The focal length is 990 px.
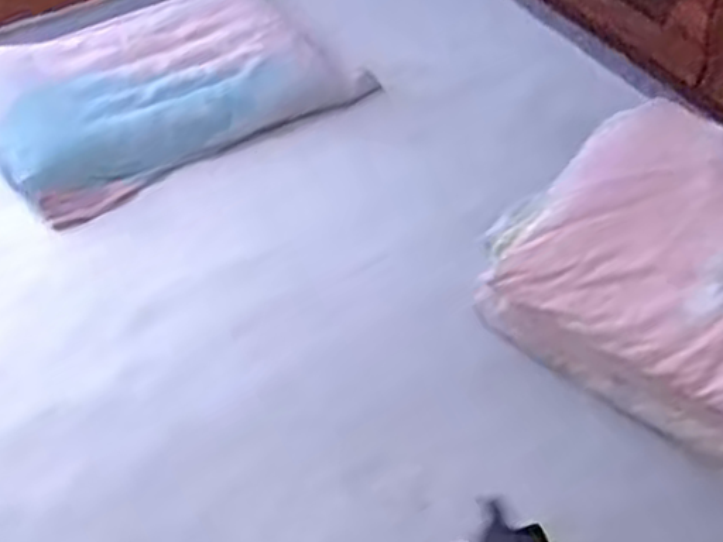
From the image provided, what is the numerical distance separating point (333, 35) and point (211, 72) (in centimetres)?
46.3

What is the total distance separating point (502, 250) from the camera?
1.469m

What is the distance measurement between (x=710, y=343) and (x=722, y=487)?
214 mm

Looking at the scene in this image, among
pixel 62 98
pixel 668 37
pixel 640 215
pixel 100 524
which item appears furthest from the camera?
pixel 668 37

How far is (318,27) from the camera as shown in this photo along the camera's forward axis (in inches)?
79.88

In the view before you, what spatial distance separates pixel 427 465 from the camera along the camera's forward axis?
1.393 m

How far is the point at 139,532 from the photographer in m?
1.252

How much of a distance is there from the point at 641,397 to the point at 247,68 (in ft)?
2.721

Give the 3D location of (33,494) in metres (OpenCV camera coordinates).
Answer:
(-0.416, 0.283, 1.213)

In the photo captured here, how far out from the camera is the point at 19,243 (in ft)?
4.914

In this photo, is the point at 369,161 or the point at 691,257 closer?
the point at 691,257

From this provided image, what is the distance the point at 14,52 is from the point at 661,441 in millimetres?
1210

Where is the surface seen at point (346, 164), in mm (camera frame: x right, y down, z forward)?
(-27, -185, 1744)

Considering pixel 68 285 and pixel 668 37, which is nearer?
pixel 68 285

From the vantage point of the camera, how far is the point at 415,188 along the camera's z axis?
1735 mm

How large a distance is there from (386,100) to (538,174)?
11.85 inches

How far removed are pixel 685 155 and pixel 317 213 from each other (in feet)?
1.973

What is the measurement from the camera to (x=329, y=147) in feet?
5.725

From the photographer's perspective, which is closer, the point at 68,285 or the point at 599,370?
the point at 599,370

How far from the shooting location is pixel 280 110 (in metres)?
1.712

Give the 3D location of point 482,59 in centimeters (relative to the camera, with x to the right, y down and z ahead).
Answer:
(22.4, -39.6, 192.9)

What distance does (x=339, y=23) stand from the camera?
79.73 inches

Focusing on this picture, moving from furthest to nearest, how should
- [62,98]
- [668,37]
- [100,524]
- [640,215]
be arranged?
[668,37], [62,98], [640,215], [100,524]
